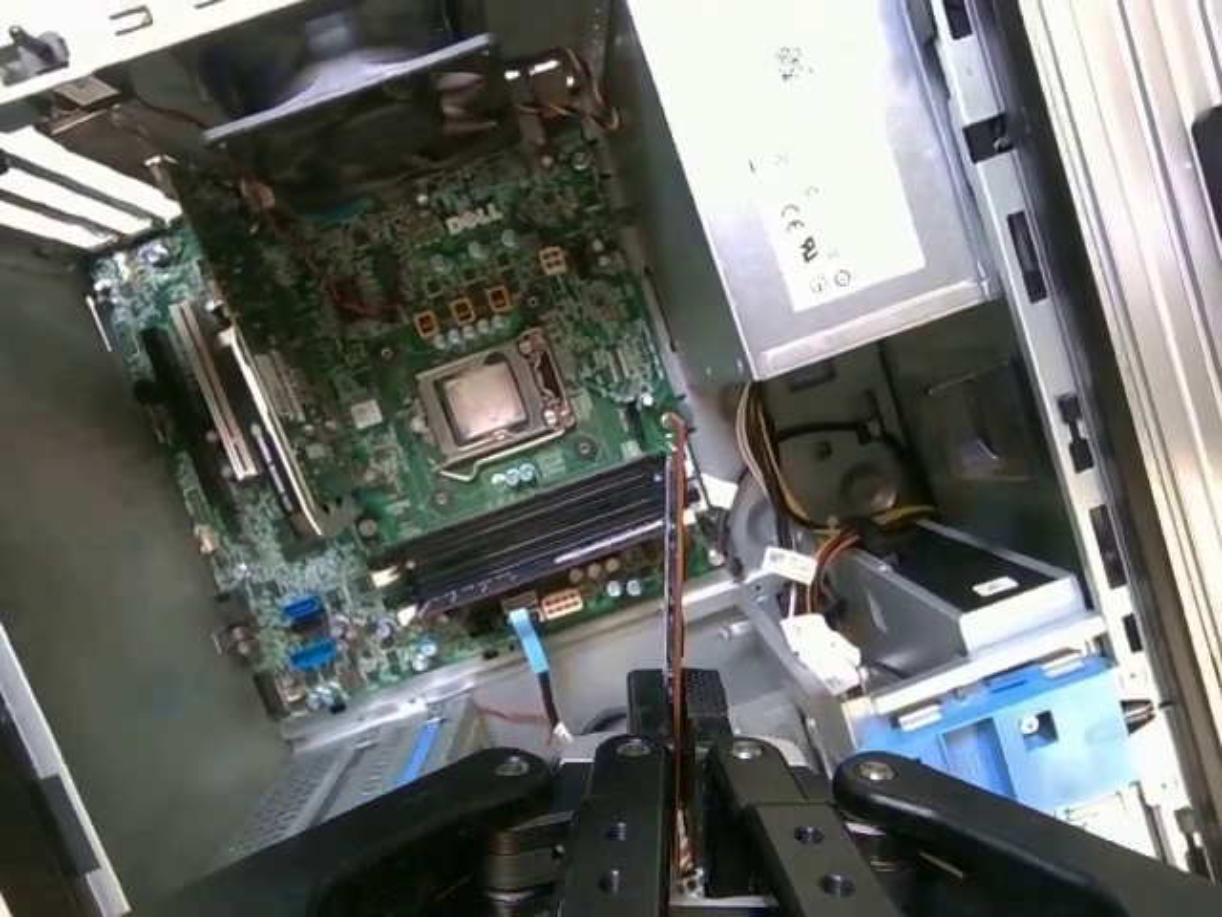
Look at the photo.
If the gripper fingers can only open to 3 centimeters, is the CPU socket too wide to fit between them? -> yes
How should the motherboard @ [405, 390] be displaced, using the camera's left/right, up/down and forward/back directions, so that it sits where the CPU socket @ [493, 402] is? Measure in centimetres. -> right: 4.3, then down: 0.6, then back: 0.3
